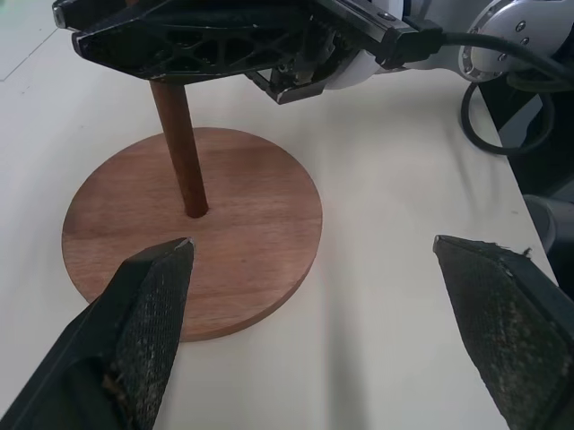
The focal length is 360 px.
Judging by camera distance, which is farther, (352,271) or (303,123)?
(303,123)

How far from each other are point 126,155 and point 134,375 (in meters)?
0.194

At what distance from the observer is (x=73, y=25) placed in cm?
10.7

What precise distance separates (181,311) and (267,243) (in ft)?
0.328

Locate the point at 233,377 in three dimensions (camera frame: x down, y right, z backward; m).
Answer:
(0.076, -0.025, -0.165)

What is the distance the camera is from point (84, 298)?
18.5 centimetres

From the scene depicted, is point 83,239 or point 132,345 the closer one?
point 132,345

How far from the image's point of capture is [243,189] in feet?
0.699

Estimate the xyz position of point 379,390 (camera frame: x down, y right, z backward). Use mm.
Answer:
(82, 43, -164)

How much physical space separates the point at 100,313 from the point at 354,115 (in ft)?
0.823

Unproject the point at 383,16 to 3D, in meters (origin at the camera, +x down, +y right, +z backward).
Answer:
(-0.061, 0.029, -0.107)

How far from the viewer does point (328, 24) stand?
11.2cm

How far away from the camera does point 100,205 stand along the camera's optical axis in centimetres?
20.3

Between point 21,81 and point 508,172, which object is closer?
point 508,172

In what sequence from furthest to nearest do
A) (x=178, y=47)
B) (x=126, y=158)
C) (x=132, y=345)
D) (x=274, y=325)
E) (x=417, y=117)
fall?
(x=417, y=117) → (x=126, y=158) → (x=274, y=325) → (x=178, y=47) → (x=132, y=345)

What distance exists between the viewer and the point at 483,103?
0.290 metres

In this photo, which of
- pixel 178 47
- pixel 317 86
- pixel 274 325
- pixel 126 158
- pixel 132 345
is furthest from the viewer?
pixel 126 158

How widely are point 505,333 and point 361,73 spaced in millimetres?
121

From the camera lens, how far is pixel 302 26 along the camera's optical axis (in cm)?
11.5

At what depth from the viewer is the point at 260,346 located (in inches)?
6.83

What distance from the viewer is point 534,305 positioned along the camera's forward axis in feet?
0.204

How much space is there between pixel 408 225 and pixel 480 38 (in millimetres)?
111

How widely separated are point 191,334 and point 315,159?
14.3 centimetres
